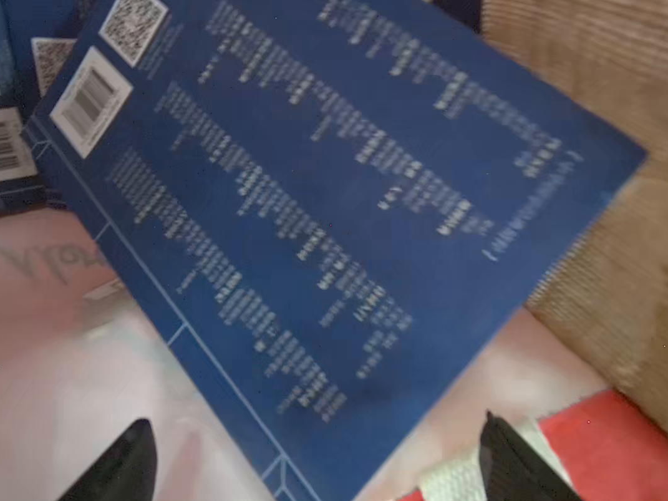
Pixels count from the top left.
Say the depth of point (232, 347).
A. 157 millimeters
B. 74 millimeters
A.
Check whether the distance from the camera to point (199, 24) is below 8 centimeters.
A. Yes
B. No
B.
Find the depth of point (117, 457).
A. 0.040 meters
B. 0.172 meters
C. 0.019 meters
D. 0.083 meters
D.
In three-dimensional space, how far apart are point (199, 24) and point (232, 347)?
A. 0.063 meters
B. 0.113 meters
B.
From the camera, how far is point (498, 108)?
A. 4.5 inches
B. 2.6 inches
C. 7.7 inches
A.
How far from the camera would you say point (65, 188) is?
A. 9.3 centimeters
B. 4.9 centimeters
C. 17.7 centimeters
C.
